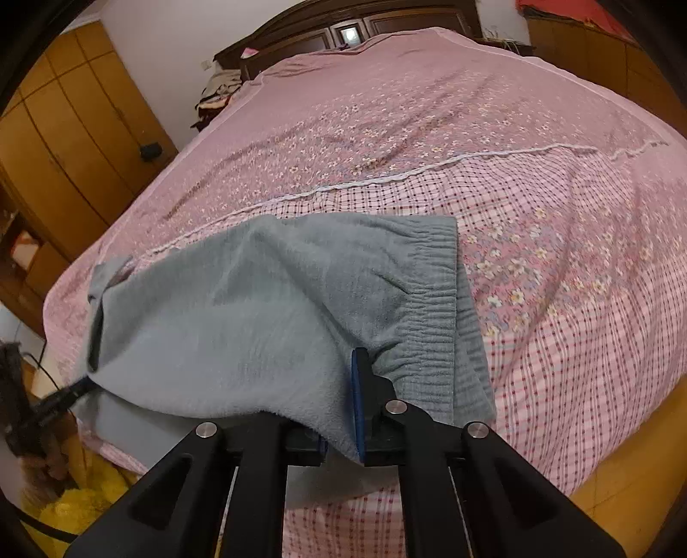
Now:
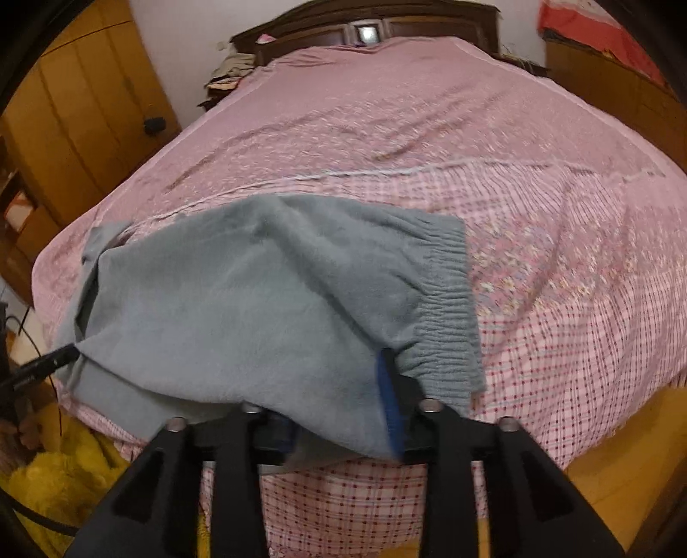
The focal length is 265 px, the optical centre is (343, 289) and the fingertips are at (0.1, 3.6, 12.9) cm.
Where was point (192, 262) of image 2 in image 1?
[191, 289]
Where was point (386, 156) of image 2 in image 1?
[377, 163]
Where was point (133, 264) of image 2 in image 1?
[135, 298]
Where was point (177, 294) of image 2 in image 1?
[179, 320]
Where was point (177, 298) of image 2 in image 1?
[180, 324]
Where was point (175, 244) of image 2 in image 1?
[173, 275]
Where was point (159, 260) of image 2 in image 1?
[160, 291]
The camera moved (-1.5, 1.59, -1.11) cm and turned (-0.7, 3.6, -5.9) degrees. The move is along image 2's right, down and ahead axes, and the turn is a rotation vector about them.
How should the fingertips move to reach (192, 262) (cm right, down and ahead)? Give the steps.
In image 1: (191, 289)
Lens distortion: too large to triangulate
Depth ≈ 17.7 cm
Right of the camera ≈ -11.5 cm
Down from the camera ≈ -2.1 cm
From the fingertips = (right, down, depth) - fingertips = (-11.5, -2.1, 17.7) - (0.1, 3.6, 12.9) = (-11.6, -5.7, 4.8) cm
Between the fingers? no
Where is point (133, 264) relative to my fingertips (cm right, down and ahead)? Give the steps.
In image 1: (135, 298)
Lens distortion: too large to triangulate
Depth ≈ 19.6 cm
Right of the camera ≈ -20.5 cm
Down from the camera ≈ -2.4 cm
From the fingertips = (right, down, depth) - fingertips = (-20.5, -2.4, 19.6) - (0.1, 3.6, 12.9) = (-20.6, -6.0, 6.7) cm
Between the fingers? no
